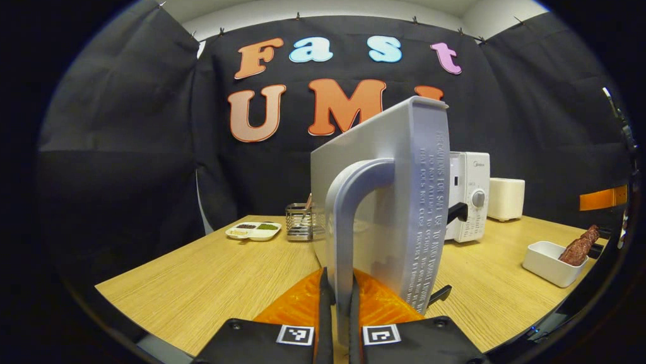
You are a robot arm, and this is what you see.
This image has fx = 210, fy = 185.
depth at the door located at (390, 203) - 0.113 m.
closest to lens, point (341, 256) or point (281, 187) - Point (341, 256).
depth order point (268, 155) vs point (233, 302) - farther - Point (268, 155).
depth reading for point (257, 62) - 0.877 m.
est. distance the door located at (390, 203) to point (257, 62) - 1.142 m.
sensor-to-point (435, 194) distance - 0.096 m.
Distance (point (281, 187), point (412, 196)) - 0.885 m.
